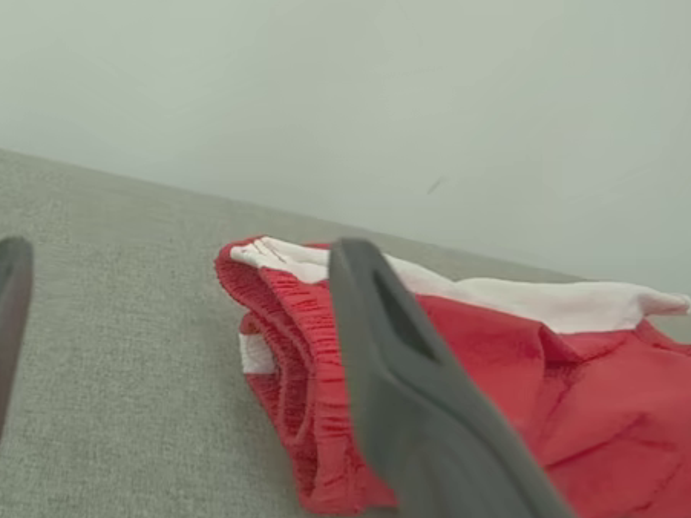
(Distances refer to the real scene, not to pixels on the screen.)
The straight-line distance between pixel <108, 126> and pixel <658, 196> is 490 mm.
Between pixel <104, 359> and pixel <108, 126>, the nearer to the camera turns out to be pixel <104, 359>.
Of pixel <368, 313> and pixel <138, 138>, the one nearer the lens is pixel <368, 313>.
The straight-line distance between pixel <259, 373> and pixel <104, 359> is 62 mm.
The camera is separated from pixel <486, 463> by 75 mm.
As far as I can tell, pixel <259, 373> is 304 mm from the camera.
From the viewpoint of this photo, pixel <658, 196> is 737 mm away.
